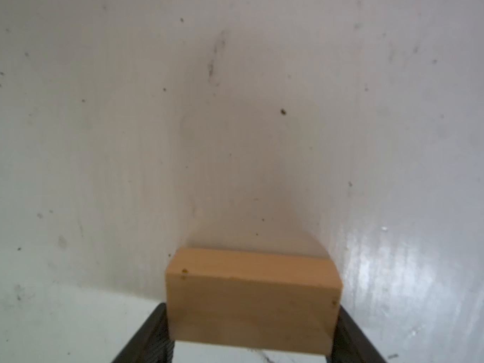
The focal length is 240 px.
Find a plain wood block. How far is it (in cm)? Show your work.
Location: (257, 300)
Edges: (167, 292), (338, 307)
Size in pixels = √((338 - 167)² + (307 - 292)²) = 172 px
True size ≈ 5.8 cm
Distance = focal length × true size / size in pixels = 240 × 5.8 / 172 = 8.1 cm
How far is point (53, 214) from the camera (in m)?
0.097
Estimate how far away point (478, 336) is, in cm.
9.0
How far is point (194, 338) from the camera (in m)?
0.086
